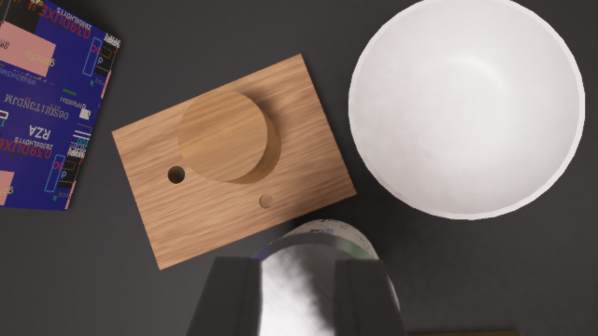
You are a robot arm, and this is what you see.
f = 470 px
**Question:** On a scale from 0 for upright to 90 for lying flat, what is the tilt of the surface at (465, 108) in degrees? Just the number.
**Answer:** 90

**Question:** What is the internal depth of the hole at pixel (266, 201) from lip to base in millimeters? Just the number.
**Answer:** 5

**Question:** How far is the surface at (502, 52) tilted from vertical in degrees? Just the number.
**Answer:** 49

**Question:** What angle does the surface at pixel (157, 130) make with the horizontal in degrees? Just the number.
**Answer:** 0

